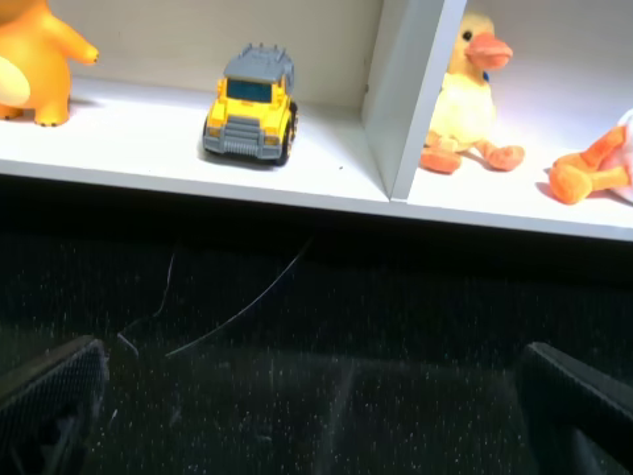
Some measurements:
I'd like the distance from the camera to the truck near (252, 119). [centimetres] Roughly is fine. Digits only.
29
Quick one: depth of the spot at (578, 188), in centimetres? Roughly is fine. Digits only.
34
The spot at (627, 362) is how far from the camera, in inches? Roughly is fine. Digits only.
14
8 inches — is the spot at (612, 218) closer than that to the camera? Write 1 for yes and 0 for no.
0
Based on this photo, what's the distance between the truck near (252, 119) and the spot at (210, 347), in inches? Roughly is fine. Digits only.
6
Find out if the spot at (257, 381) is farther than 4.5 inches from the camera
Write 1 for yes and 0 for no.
1
